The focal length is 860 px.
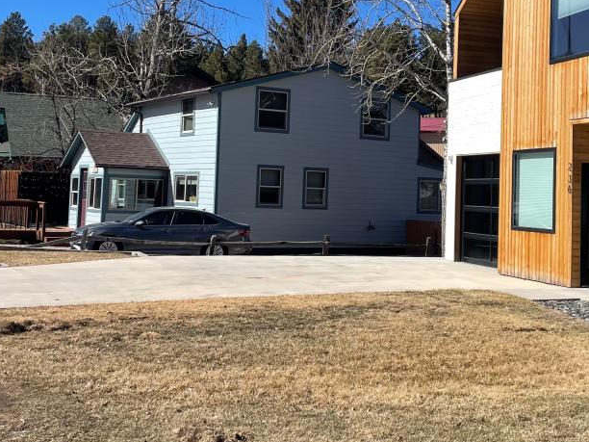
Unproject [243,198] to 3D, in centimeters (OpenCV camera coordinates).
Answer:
(-169, -75, 2858)

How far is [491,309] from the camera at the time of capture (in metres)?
11.7

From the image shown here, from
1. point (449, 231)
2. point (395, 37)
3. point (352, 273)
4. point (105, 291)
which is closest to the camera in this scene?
point (105, 291)

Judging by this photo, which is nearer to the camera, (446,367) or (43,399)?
(43,399)

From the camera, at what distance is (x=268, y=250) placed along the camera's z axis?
28440 mm

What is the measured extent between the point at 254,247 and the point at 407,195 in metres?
7.50

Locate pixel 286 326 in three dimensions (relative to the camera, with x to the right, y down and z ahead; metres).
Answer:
(-0.09, 1.23, 10.24)

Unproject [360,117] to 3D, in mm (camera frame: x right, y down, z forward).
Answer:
(2326, -3665, 30045)

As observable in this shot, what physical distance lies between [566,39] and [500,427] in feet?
33.4

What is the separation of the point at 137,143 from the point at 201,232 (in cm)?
872

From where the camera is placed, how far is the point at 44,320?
33.5ft

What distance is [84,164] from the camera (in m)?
32.5

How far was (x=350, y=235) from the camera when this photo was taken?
1192 inches

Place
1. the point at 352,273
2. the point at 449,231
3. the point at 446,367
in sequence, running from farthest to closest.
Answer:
the point at 449,231, the point at 352,273, the point at 446,367

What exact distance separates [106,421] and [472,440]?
2521 mm

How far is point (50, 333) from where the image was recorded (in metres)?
9.51

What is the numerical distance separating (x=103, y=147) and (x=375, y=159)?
967 cm

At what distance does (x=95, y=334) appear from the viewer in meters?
9.48

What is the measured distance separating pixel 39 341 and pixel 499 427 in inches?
196

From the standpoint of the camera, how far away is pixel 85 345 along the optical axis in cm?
891

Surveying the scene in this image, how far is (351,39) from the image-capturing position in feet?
110

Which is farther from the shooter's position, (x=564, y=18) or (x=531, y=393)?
(x=564, y=18)
